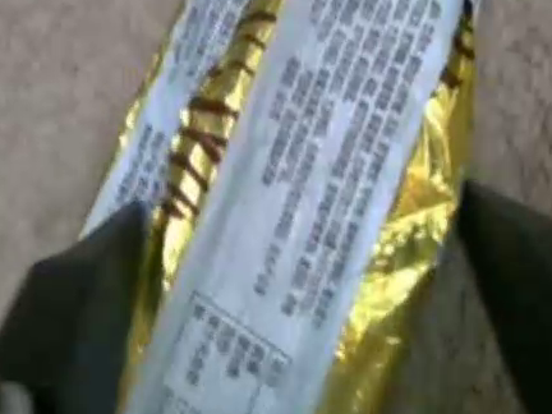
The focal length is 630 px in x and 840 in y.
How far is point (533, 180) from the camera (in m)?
0.13
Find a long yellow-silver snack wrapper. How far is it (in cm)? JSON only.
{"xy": [314, 161], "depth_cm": 12.6}
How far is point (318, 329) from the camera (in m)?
0.12
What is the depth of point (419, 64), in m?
0.13
